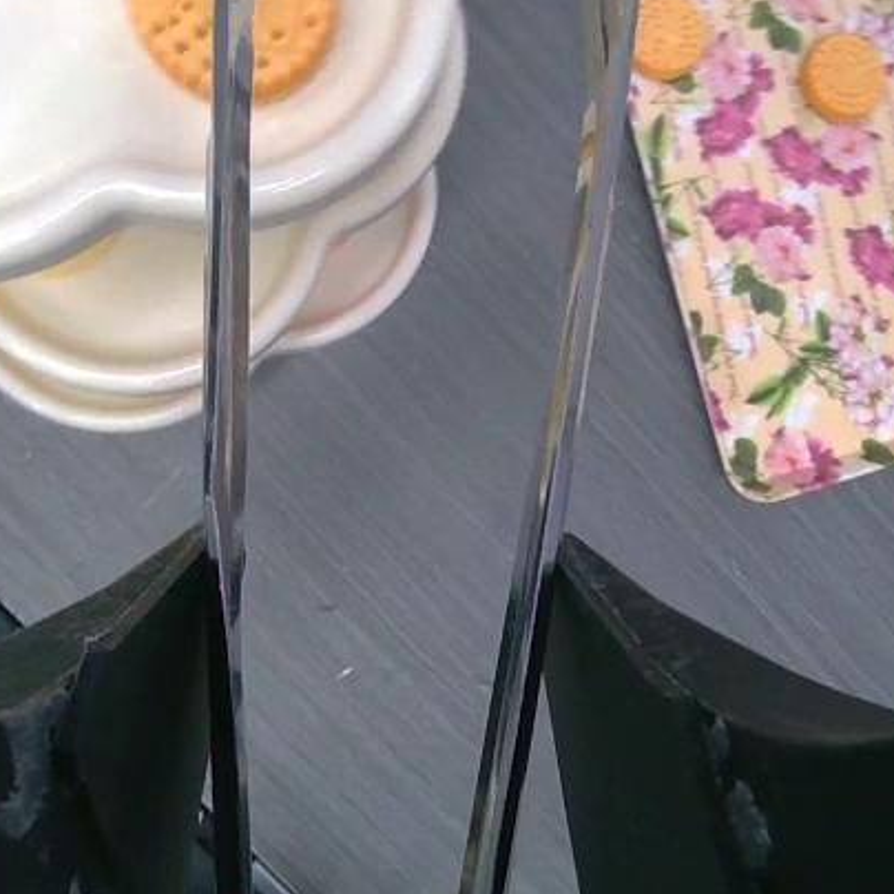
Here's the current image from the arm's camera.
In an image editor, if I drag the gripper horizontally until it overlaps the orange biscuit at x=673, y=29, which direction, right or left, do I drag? right
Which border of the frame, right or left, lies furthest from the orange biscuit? left
